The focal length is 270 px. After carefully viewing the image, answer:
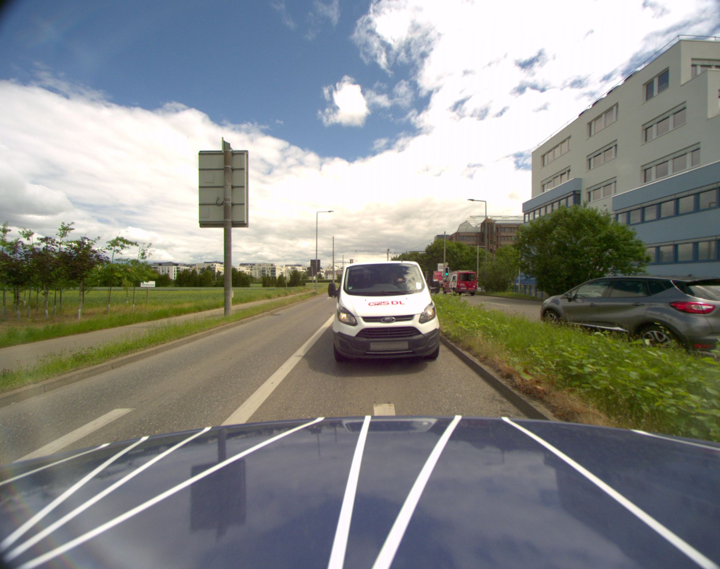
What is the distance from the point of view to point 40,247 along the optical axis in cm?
1920

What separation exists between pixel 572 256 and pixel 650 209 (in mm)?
19186

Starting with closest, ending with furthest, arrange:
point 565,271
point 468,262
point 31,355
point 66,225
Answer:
point 31,355 < point 565,271 < point 66,225 < point 468,262

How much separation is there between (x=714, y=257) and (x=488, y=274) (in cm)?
1484

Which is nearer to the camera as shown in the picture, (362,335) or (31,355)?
(362,335)

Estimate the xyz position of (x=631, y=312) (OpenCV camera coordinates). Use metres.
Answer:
(5.37, 0.55, 5.08)

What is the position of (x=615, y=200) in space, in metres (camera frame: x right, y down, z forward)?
(24.71, -8.12, 24.90)

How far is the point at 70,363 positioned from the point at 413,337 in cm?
645

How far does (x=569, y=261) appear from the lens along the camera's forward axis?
15465 millimetres

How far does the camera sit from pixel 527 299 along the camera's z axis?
1899cm

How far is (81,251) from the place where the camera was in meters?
18.7

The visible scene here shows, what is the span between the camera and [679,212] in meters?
19.9

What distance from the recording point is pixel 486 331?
5.91 m

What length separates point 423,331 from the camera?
178 inches

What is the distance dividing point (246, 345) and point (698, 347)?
8.94m

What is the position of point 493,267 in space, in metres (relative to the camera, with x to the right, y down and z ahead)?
(12.93, -1.65, 25.21)

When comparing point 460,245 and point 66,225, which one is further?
point 460,245

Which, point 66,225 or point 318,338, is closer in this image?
point 318,338

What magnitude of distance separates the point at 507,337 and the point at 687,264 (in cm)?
2574

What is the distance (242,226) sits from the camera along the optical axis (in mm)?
12244

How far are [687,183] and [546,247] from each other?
13839mm

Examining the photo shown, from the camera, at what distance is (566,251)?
15.7 meters

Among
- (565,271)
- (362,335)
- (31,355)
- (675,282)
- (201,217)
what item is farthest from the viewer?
(675,282)
